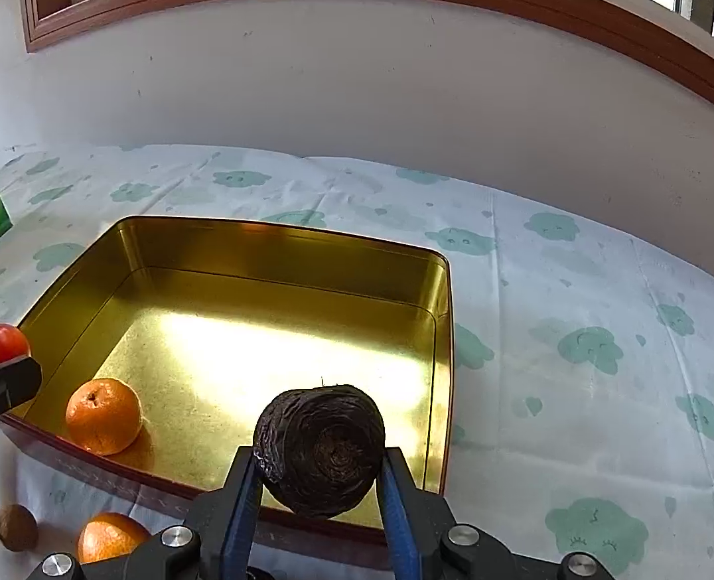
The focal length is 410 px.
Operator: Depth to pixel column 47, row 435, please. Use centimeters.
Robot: Pixel column 47, row 435 sits about 13.0 cm away.
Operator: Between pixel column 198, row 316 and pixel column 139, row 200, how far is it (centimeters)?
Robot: Straight line: 22.0 cm.
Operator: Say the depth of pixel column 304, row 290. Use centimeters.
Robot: Roughly 28.9 cm from the viewpoint.
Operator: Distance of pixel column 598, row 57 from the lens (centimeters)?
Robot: 41.6 cm.
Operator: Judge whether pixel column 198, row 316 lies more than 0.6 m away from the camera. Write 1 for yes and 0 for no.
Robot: 0
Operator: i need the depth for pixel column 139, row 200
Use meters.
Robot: About 0.396 m from the camera.
